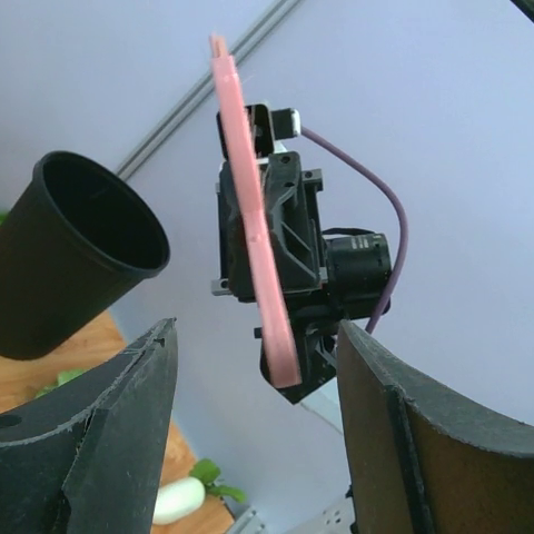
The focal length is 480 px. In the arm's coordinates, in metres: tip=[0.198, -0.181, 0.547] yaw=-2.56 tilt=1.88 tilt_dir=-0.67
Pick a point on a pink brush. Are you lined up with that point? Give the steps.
Pink brush: pixel (236, 128)
Going straight down, the gripper lands: left of the picture
Gap right in the picture ~ -0.039 m (measured parallel to the ground, though from here the point appears right of the landing spot)
Gap up in the picture ~ 0.082 m
Picture right, in the arm's axes = (cos(yaw), sin(yaw)) = (cos(-2.56), sin(-2.56)) = (-0.836, -0.549)
Picture up, in the arm's axes = (-sin(yaw), cos(yaw)) = (0.549, -0.836)
Move = gap right * picture right + gap up * picture up = -0.039 * (-0.836, -0.549) + 0.082 * (0.549, -0.836) = (0.078, -0.047) m
Target = tip + move = (0.198, -0.181) + (0.078, -0.047) = (0.276, -0.228) m
Distance to move = sqrt(0.078**2 + (-0.047)**2) = 0.091 m
Lined up (within 0.02 m)? 0.091 >= 0.02, so no
